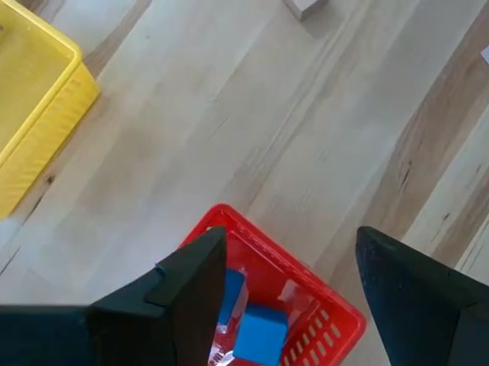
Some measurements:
Are the gripper's fingertips right or left of the small blue block near column 263, row 326 from this viewpoint?
right

Looking at this photo, which direction (right or left) should the gripper shift to avoid the red basket near column 327, row 323?
left

In the camera frame, which vertical direction should the end effector take to move toward the red basket near column 327, row 323: up or down?
down

Picture the gripper moving 0.04 meters forward the way it points: would its fingertips end up past the red basket near column 327, row 323? (yes/no)
no

